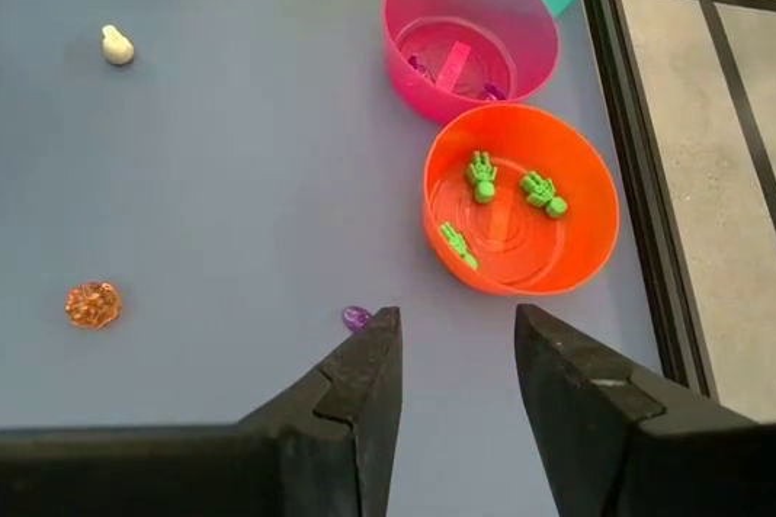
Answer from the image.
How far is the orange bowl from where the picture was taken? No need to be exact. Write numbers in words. Thirty-one centimetres
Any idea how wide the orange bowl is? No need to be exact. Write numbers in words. Twelve centimetres
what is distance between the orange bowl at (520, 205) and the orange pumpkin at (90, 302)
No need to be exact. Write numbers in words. Twenty-five centimetres
